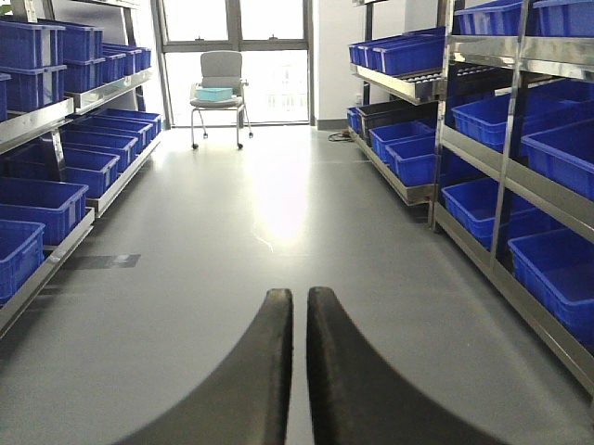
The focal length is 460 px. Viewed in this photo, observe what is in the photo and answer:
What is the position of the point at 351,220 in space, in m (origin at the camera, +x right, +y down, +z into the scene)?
(0.327, 0.068, 2.668)

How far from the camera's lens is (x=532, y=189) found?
1.464 meters

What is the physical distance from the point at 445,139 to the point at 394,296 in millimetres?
828

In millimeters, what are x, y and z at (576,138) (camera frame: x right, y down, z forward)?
(894, -223, 1467)

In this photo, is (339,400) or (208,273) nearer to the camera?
(339,400)

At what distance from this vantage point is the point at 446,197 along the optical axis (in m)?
2.224

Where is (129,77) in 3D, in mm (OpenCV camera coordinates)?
(-1141, -907, 3189)

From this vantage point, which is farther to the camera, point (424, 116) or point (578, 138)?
point (424, 116)

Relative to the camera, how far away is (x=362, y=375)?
7.7cm

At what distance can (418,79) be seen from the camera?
2632 millimetres

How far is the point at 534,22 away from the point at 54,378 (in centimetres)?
191.7

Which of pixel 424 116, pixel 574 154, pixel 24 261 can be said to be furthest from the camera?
pixel 424 116

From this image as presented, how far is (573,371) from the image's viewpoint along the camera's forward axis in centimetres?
131.1

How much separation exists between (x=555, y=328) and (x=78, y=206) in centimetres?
193.2

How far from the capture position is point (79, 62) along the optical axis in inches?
87.50

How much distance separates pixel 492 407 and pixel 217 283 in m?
1.183

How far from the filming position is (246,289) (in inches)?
77.95

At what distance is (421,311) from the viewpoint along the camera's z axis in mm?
1769

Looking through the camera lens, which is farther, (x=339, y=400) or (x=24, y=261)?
(x=24, y=261)

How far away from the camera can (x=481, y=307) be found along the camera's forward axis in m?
1.782

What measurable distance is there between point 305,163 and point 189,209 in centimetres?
125.4

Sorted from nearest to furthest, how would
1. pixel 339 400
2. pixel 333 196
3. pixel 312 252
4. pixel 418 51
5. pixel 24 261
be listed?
pixel 339 400, pixel 24 261, pixel 312 252, pixel 418 51, pixel 333 196

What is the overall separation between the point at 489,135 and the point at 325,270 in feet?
2.959
